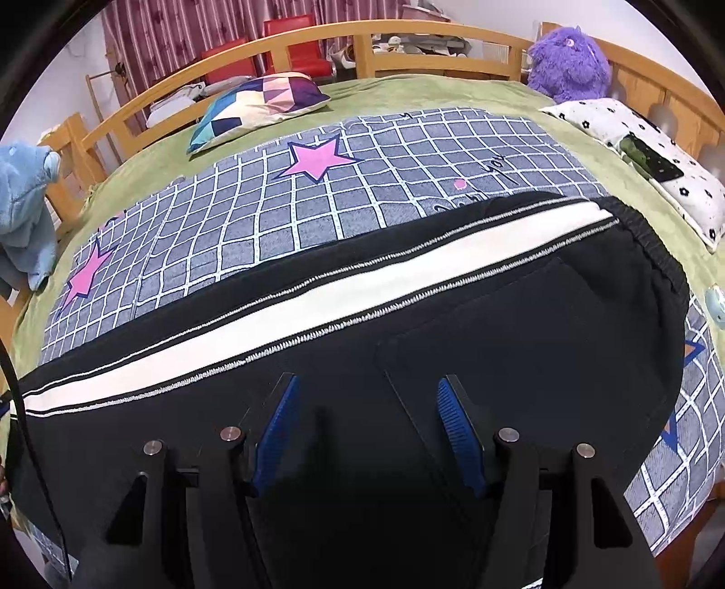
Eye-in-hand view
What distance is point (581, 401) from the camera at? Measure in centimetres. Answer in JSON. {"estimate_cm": 12.5}
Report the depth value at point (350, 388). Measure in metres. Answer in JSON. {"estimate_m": 0.156}
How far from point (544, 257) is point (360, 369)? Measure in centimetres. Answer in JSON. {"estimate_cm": 16.0}
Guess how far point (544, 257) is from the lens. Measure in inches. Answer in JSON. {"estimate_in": 7.2}
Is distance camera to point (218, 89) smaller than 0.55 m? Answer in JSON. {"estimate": false}
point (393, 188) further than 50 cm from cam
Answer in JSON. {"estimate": false}
